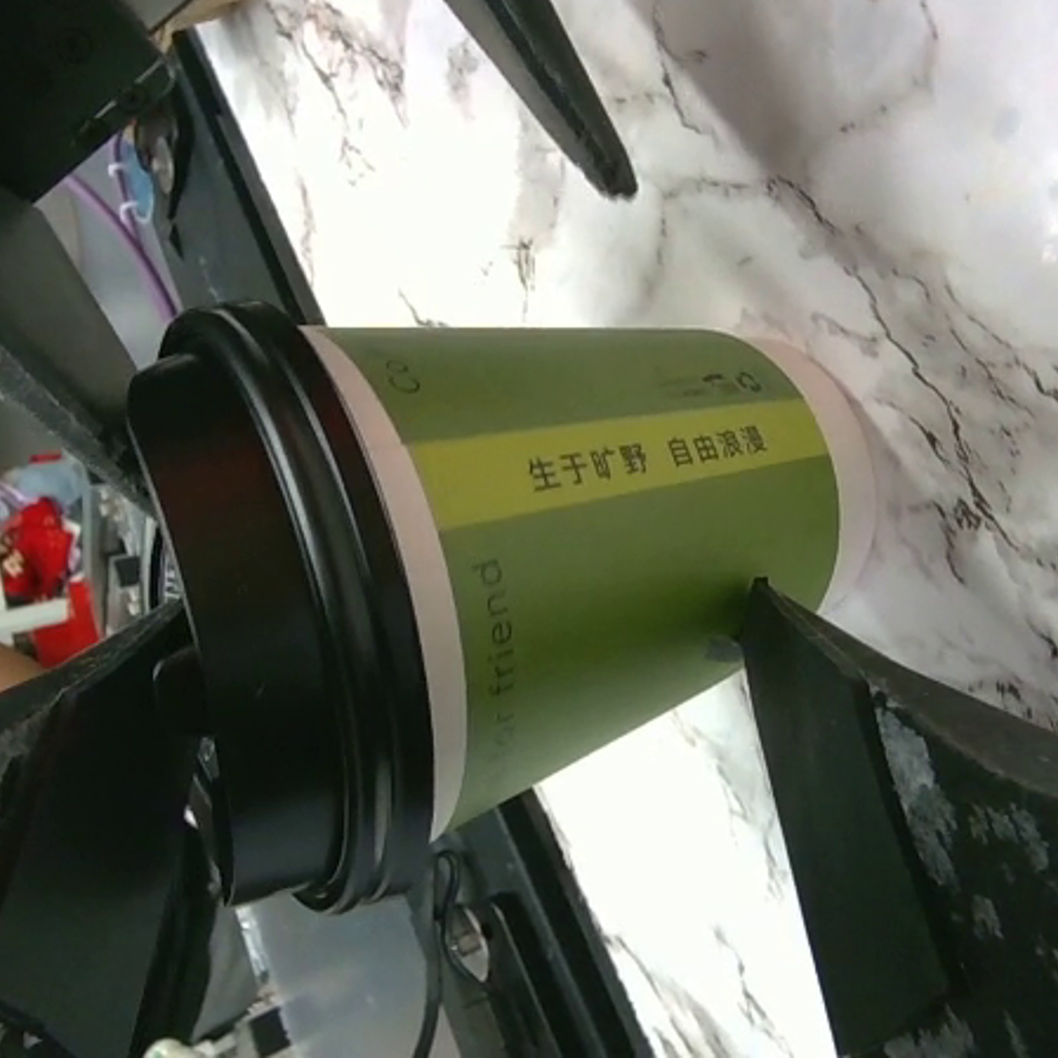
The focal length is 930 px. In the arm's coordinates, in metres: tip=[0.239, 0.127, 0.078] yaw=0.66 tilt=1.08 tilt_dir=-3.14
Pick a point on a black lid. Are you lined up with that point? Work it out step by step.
Black lid: at (260, 474)
Where the gripper would land if lowered straight down: (791, 529)
Error right in the picture ≈ 0.012 m (measured parallel to the ground, though from here the point appears left of the landing spot)
Error up in the picture ≈ 0.034 m
Picture right, in the arm's axes = (cos(yaw), sin(yaw)) = (cos(0.66), sin(0.66)) = (0.790, 0.613)
Picture up, in the arm's axes = (-sin(yaw), cos(yaw)) = (-0.613, 0.790)
Move = error right × picture right + error up × picture up = 0.012 × (0.790, 0.613) + 0.034 × (-0.613, 0.790) = (-0.011, 0.034) m
New position = tip + move = (0.239, 0.127) + (-0.011, 0.034) = (0.228, 0.161) m
Length of the move = √((-0.011)² + 0.034²) = 0.036 m
Lined up (within 0.02 m)? 0.036 ≥ 0.02, so no
